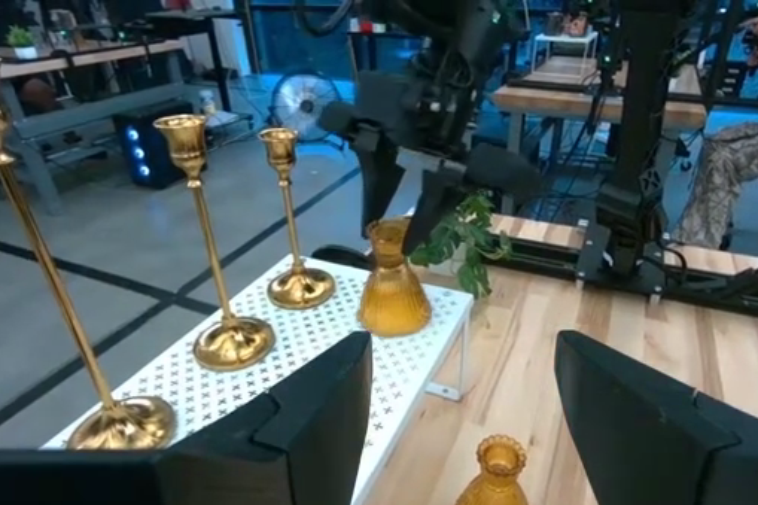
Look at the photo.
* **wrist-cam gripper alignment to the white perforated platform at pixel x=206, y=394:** left 18 cm, down 17 cm
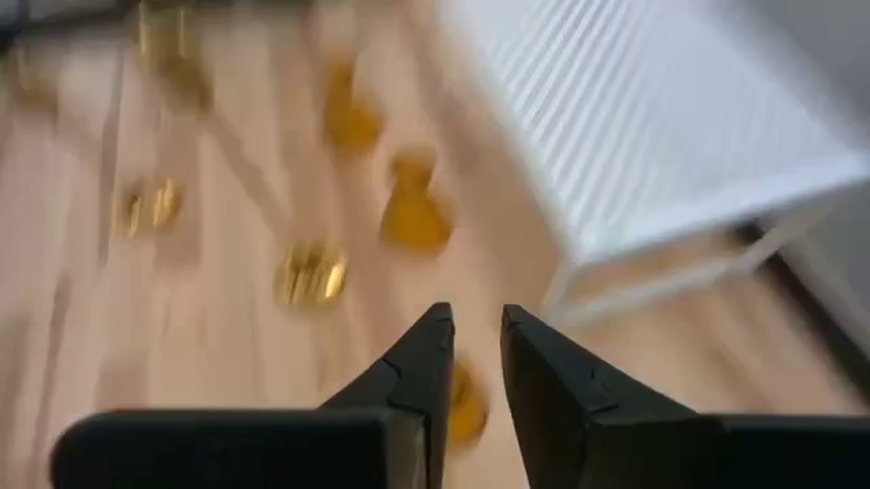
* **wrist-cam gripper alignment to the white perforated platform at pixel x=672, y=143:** right 15 cm, up 2 cm
